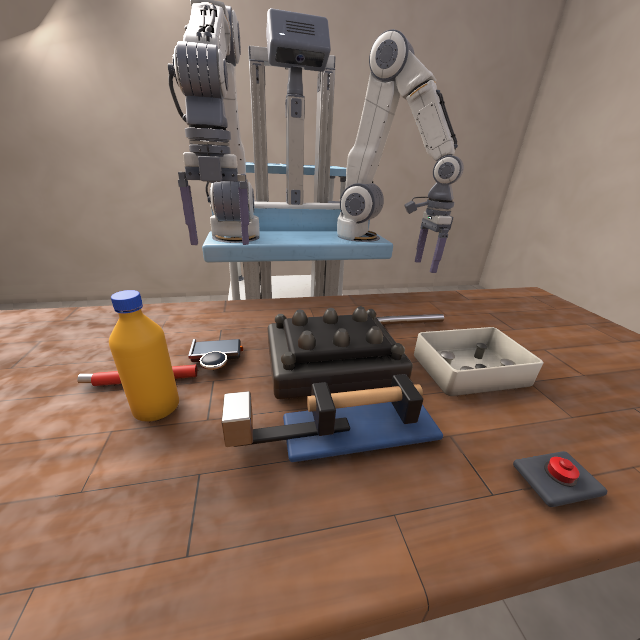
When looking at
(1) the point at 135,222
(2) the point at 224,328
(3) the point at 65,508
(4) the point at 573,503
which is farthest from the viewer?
(1) the point at 135,222

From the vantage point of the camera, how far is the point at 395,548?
12.42 inches

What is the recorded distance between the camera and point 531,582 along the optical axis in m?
0.30

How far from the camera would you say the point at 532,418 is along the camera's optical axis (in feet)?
1.60

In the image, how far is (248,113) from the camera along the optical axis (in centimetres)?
224.0

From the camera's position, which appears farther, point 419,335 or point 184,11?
point 184,11

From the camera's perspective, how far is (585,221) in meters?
2.27

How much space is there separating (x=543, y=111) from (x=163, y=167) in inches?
122.56

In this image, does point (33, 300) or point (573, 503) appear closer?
point (573, 503)

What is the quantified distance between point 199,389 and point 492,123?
3254 millimetres

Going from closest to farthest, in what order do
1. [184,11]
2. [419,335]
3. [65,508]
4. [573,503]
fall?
[65,508] → [573,503] → [419,335] → [184,11]

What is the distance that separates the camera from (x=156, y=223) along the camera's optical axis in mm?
2457

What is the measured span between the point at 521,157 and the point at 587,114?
567 millimetres

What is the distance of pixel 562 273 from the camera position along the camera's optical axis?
8.093ft

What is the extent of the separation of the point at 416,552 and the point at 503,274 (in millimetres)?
3320

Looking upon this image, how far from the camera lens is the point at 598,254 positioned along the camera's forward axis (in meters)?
2.20

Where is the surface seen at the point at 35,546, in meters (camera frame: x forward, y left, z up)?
(0.303, 0.283, -0.225)

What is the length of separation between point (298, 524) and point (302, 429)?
0.368 feet

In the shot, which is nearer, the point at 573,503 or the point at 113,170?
the point at 573,503

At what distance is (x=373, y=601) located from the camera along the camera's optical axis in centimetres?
27.7

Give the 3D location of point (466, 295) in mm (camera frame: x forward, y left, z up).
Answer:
(932, -449, 75)

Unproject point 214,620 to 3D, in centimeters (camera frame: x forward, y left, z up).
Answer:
(26.1, 9.0, -25.8)

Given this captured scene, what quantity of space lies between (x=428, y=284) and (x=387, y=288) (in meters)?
0.47
